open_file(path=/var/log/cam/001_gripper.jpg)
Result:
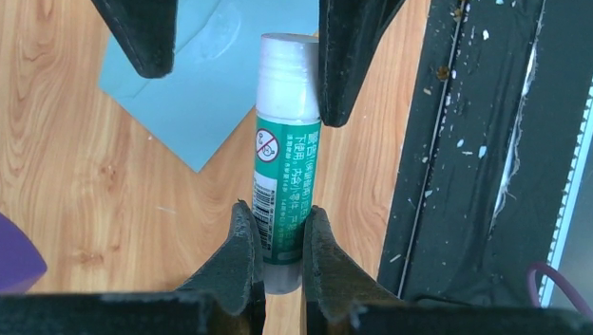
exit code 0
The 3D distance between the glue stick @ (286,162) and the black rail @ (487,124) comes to three hundred nine millimetres.
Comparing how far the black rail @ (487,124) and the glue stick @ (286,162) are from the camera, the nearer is the glue stick.
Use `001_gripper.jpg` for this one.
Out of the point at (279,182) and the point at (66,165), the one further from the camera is the point at (66,165).
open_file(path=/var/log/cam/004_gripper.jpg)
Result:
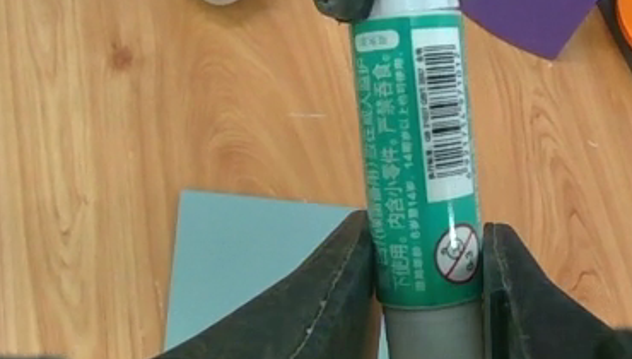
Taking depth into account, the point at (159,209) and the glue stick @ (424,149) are two hundred ninety-seven millimetres apart.
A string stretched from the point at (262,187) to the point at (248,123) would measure thirty-eight millimetres.
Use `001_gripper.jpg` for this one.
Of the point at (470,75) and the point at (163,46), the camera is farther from the point at (470,75).
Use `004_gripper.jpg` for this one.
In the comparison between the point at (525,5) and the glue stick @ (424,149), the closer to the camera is the glue stick @ (424,149).
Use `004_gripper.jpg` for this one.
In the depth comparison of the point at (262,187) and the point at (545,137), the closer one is the point at (262,187).
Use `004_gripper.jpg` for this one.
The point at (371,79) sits one hundred sixteen millimetres from the camera.
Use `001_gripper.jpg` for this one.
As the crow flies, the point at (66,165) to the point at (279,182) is three hundred sixty-one millimetres.
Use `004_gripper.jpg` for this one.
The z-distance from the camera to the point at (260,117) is four hundred twenty-nine millimetres.
